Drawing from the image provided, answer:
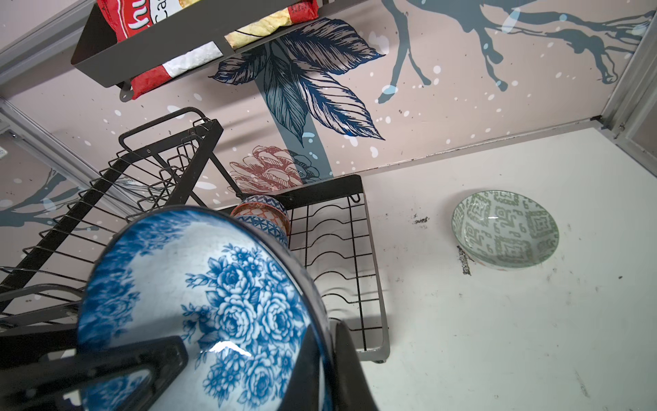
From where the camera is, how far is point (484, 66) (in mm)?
415

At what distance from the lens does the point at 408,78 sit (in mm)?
439

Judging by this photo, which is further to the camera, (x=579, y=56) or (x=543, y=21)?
(x=579, y=56)

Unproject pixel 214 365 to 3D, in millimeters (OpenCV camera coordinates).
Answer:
(-63, 85, 128)

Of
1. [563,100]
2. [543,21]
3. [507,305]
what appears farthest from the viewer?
[563,100]

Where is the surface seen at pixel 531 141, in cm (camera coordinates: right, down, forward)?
(40.0, -11.1, 45.0)

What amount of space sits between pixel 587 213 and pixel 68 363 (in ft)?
1.797

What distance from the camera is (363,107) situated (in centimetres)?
48.4

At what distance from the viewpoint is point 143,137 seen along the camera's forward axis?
0.559 m

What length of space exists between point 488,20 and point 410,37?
119 mm

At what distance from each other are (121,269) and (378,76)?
0.461 metres

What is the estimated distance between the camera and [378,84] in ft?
1.479

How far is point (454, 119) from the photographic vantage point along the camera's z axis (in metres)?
0.488

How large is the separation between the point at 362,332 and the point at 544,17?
0.530 meters

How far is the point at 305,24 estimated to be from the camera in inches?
10.13

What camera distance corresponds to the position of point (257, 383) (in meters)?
0.120

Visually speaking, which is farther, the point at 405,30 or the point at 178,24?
the point at 405,30

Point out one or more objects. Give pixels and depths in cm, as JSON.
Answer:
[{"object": "grey-green bowl", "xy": [505, 229], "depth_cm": 35.0}]
